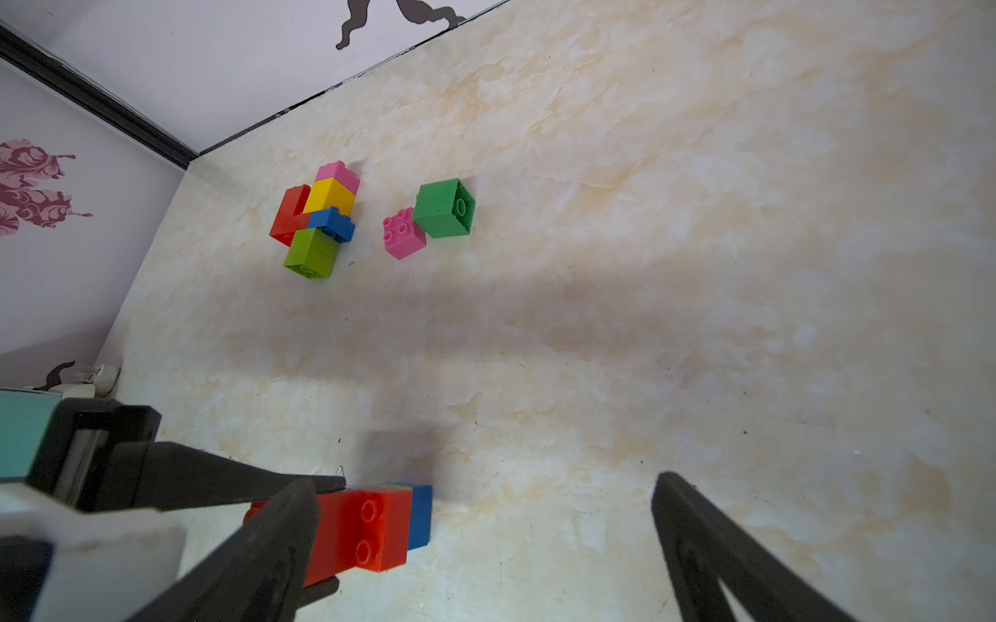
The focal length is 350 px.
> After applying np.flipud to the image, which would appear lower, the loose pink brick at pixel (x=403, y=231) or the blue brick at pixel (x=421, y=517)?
the loose pink brick
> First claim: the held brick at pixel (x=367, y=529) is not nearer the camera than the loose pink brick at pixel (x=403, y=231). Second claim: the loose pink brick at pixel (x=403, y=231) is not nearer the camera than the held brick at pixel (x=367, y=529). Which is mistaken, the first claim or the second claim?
the first claim
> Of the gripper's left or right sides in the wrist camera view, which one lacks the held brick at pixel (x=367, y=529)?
right
